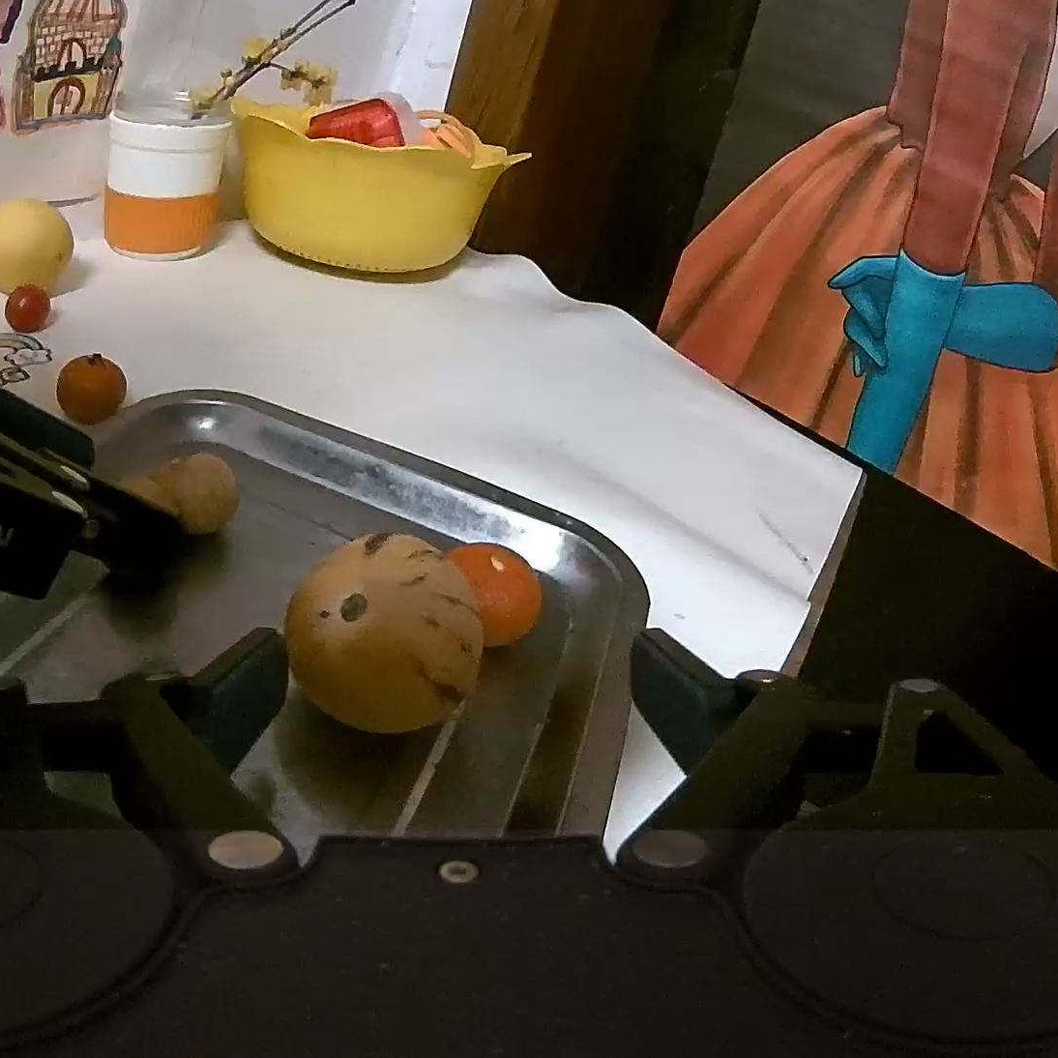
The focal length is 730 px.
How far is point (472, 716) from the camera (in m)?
0.190
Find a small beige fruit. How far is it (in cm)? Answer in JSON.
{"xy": [383, 631], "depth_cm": 15.4}
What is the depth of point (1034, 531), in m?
0.591
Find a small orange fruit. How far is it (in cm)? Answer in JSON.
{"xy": [507, 588], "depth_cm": 20.8}
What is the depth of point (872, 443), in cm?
67.3
